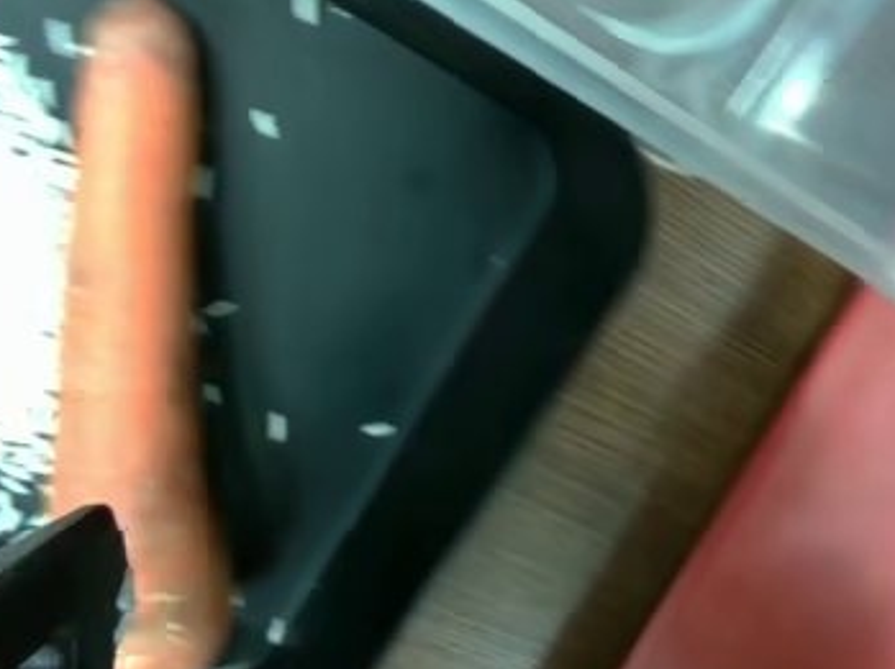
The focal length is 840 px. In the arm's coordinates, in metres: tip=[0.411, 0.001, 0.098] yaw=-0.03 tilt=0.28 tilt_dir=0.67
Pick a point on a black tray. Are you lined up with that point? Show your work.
Black tray: pixel (424, 229)
Spot straight below the gripper: (439, 276)
Gap right in the image ≈ -0.003 m
Gap up in the image ≈ 0.012 m
Image right, in the arm's axes = (cos(yaw), sin(yaw)) = (cos(-0.03), sin(-0.03)) = (1.000, -0.030)
Image up, in the arm's axes = (-sin(yaw), cos(yaw)) = (0.030, 1.000)
Move = gap right × image right + gap up × image up = -0.003 × (1.000, -0.030) + 0.012 × (0.030, 1.000) = (-0.003, 0.012) m
New position = tip + move = (0.411, 0.001) + (-0.003, 0.012) = (0.408, 0.013) m
Distance to move = √((-0.003)² + 0.012²) = 0.012 m
Lined up (within 0.02 m)? 0.012 < 0.02, so yes
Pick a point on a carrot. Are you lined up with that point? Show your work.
Carrot: pixel (129, 421)
Spot straight below the gripper: (439, 276)
Gap right in the image ≈ -0.064 m
Gap up in the image ≈ -0.017 m
Image right, in the arm's axes = (cos(yaw), sin(yaw)) = (cos(-0.03), sin(-0.03)) = (1.000, -0.030)
Image up, in the arm's axes = (-sin(yaw), cos(yaw)) = (0.030, 1.000)
Move = gap right × image right + gap up × image up = -0.064 × (1.000, -0.030) + (-0.017) × (0.030, 1.000) = (-0.065, -0.015) m
New position = tip + move = (0.411, 0.001) + (-0.065, -0.015) = (0.346, -0.014) m
Distance to move = √((-0.065)² + (-0.015)²) = 0.067 m
Lined up (within 0.02 m)? 0.067 ≥ 0.02, so no
